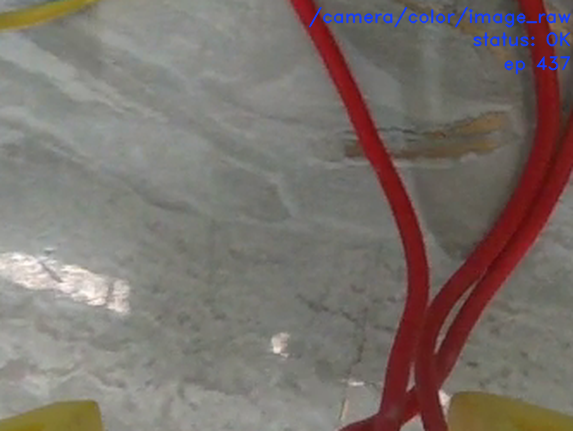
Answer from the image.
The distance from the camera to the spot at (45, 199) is 4.2 inches.
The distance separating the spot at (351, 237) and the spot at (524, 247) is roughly 1.0 inches.
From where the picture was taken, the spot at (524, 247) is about 3.9 inches away.
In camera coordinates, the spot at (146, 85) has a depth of 3.9 inches.
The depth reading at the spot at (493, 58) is 3.6 inches.
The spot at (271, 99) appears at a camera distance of 3.9 inches.
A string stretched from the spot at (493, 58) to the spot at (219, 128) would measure 1.6 inches.
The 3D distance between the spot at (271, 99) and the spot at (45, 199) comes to 1.6 inches.
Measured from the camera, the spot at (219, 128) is 4.0 inches away.
